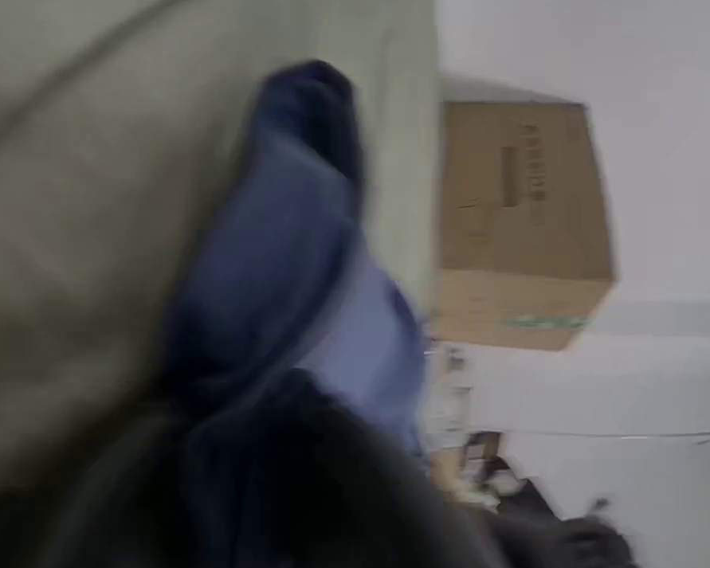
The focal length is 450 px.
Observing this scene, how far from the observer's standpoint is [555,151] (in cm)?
124.1

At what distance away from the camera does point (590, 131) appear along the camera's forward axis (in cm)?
126.5

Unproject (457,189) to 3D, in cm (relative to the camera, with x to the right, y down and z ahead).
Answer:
(28.9, -24.7, 122.7)

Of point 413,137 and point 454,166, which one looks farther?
point 454,166

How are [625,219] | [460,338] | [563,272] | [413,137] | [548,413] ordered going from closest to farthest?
[413,137], [563,272], [460,338], [625,219], [548,413]

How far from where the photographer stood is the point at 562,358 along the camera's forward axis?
3211 millimetres

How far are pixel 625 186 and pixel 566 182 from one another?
0.558 m

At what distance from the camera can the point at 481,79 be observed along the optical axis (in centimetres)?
127.6

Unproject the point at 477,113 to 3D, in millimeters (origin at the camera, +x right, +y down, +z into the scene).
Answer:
(408, -513, 1349)

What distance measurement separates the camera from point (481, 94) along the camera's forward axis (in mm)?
1333

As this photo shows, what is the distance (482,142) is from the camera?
4.238 ft

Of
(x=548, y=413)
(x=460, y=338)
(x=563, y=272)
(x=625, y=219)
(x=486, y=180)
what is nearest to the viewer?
(x=563, y=272)

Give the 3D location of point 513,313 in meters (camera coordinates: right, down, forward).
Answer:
(0.452, 0.096, 1.269)

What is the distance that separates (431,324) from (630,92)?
95.7 centimetres

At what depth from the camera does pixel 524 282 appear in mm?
1111

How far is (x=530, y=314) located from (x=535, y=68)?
0.704m

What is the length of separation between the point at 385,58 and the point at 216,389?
330 mm

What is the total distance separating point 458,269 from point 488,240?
11.3cm

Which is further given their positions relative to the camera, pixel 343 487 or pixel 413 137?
pixel 413 137

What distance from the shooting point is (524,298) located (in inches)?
46.40

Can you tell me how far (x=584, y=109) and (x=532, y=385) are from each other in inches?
96.11

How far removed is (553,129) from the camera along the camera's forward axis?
1280 mm

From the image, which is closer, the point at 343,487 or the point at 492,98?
the point at 343,487
